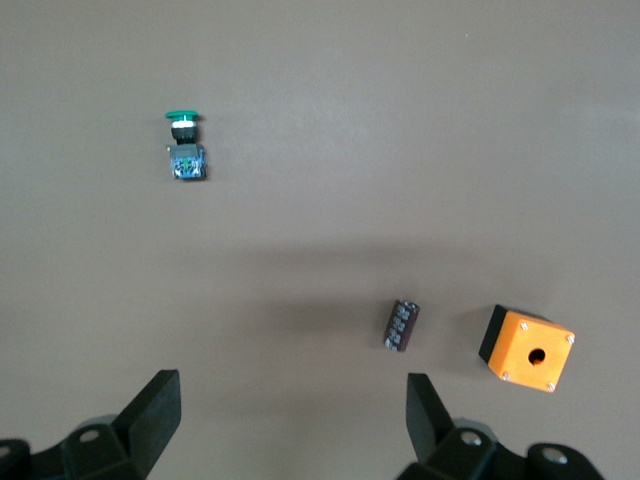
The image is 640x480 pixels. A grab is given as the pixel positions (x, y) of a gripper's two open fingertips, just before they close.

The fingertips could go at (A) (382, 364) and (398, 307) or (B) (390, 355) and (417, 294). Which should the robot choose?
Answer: B

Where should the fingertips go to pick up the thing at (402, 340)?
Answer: [[382, 318], [416, 328]]

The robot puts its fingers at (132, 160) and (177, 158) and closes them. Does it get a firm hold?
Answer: No

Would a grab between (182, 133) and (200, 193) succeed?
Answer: No

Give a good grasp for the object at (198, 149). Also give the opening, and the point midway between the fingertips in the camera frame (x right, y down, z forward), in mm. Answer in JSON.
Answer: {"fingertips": [[167, 148], [212, 145]], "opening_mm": 55, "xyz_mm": [-162, -115, 469]}

